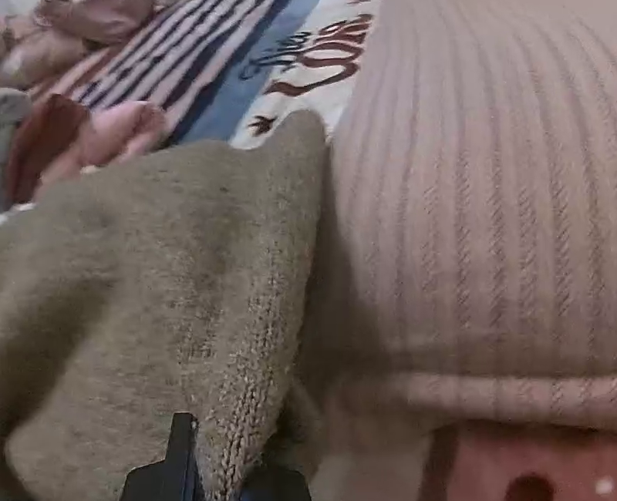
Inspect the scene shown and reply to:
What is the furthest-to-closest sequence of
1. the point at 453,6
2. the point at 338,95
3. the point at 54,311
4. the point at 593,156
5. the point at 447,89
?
the point at 338,95, the point at 453,6, the point at 447,89, the point at 54,311, the point at 593,156

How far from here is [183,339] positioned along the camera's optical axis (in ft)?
0.47

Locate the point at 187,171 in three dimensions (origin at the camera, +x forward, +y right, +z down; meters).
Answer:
(0.193, -0.050, -0.034)

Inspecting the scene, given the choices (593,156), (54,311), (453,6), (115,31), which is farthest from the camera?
(115,31)

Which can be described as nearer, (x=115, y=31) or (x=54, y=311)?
(x=54, y=311)

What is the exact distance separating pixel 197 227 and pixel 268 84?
37.4cm

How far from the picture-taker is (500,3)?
28.9 centimetres

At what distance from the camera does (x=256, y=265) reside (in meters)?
0.15

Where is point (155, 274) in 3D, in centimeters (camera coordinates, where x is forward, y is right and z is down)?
(16.0, -5.3, 0.8)

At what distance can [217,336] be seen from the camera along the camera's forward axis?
0.14 metres

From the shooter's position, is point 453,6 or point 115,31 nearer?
point 453,6

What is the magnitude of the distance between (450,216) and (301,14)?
65.9 cm

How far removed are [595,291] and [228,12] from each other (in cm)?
92.4

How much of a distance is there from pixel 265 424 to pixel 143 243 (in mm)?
93

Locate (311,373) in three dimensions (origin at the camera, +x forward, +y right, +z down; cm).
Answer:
(18.1, 0.2, 4.7)

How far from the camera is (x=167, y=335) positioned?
146 mm

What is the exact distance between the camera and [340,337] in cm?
17.8

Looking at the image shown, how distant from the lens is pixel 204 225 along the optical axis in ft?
0.55

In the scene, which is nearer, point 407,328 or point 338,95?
point 407,328

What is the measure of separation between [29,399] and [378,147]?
18.4 cm

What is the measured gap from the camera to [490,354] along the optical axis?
0.15 m

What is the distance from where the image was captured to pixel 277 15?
2.435 ft

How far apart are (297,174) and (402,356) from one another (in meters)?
0.08
